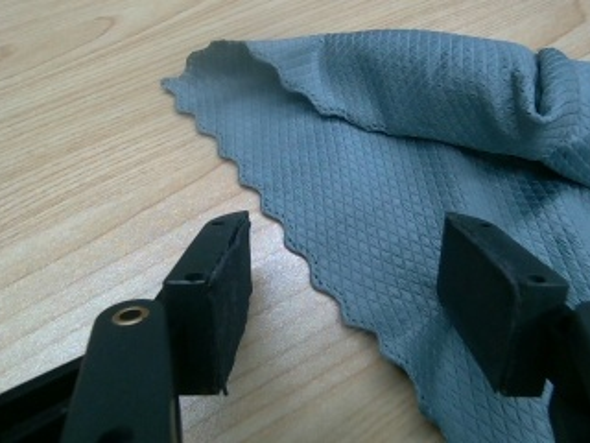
Q: Okay, how far behind the surface at <153, 421> does the surface at <286, 124> sit? Roughly is fine.
A: 9 centimetres more distance.
Q: Okay, how far behind the surface at <299, 185> does the surface at <349, 21> sit? Roughly is fine.
A: 4 centimetres more distance.
Q: Okay, how far behind the surface at <570, 425> does the surface at <406, 58> sit? Roughly is fine.
A: 6 centimetres more distance.
